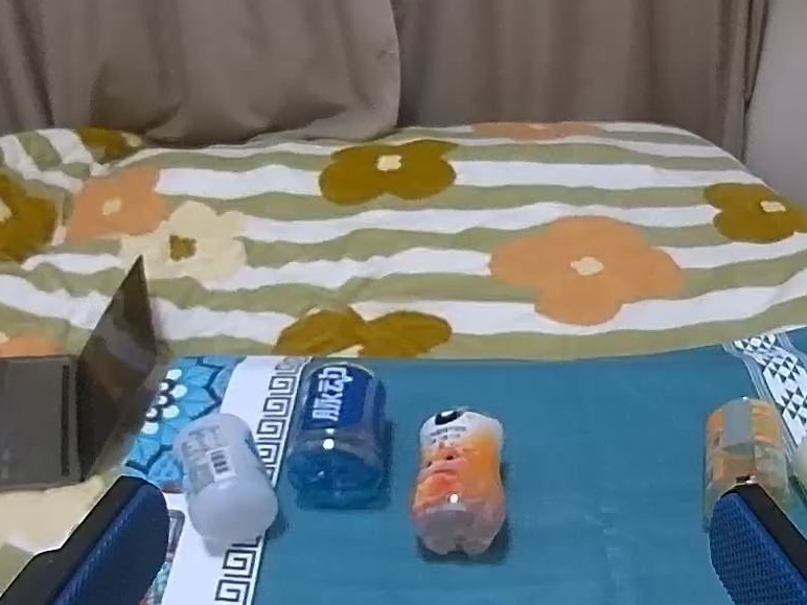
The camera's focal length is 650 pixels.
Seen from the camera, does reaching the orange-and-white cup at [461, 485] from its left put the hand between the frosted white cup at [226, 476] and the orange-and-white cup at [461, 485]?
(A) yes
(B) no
A
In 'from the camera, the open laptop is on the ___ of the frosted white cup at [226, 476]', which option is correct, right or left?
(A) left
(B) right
A
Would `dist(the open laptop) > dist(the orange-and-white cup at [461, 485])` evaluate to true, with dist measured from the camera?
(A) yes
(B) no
A
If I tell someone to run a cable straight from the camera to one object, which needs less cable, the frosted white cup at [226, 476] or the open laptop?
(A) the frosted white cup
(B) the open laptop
A
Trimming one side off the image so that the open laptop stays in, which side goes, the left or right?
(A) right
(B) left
A
